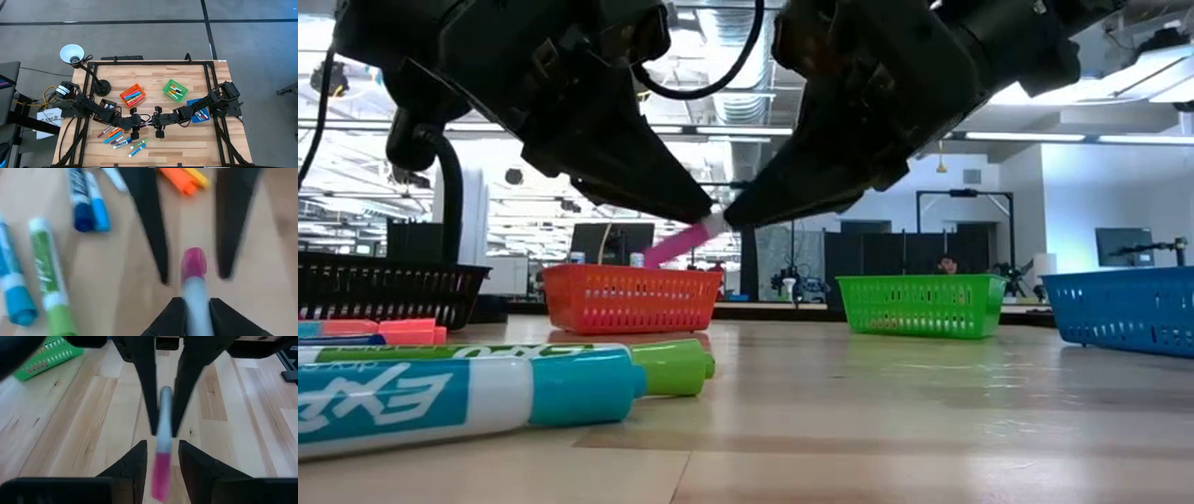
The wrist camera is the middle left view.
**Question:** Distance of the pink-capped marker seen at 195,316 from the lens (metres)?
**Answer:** 0.091 m.

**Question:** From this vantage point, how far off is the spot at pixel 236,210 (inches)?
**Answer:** 4.0 in.

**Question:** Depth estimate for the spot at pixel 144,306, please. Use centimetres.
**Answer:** 18.9 cm.

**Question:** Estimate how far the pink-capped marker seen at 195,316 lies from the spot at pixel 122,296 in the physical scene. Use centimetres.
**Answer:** 11.2 cm.

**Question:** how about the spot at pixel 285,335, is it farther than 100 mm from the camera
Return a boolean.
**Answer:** True

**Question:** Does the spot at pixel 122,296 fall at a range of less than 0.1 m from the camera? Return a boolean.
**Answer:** False

